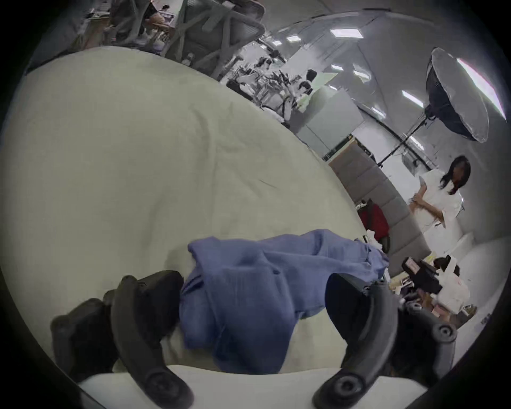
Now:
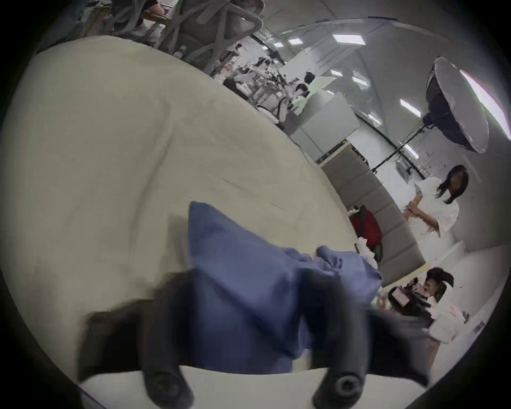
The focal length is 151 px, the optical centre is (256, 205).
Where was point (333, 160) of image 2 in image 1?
[339, 156]
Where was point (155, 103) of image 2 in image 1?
[191, 116]
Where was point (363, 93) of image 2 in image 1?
[366, 86]
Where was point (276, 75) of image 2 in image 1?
[278, 74]
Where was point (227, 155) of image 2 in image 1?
[257, 161]
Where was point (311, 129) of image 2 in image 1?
[316, 126]
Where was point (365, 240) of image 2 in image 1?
[373, 233]
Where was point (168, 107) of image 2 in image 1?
[202, 120]
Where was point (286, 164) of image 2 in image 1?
[299, 164]
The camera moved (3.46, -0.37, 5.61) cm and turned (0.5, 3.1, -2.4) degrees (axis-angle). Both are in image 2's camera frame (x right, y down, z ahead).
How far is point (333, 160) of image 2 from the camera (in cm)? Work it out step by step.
Match in image 1: (339, 156)
Lens distortion: too large to triangulate
Depth ≈ 121.0 cm
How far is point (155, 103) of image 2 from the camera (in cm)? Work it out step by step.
Match in image 1: (191, 116)
Lens distortion: too large to triangulate
Depth ≈ 16.9 cm
